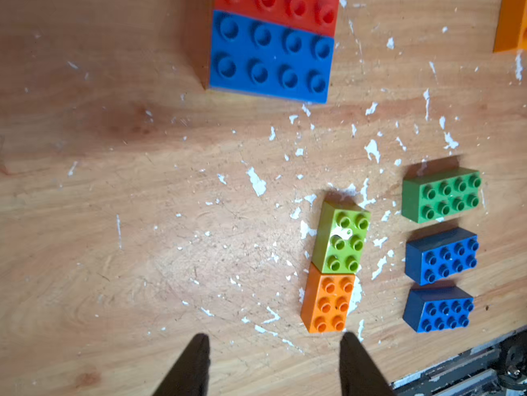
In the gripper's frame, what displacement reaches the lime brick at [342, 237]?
Right: 2.0 inches, down: 1.2 inches and forward: 4.1 inches
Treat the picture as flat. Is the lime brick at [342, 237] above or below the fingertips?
Above
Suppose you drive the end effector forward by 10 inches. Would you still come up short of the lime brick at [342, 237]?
Nope
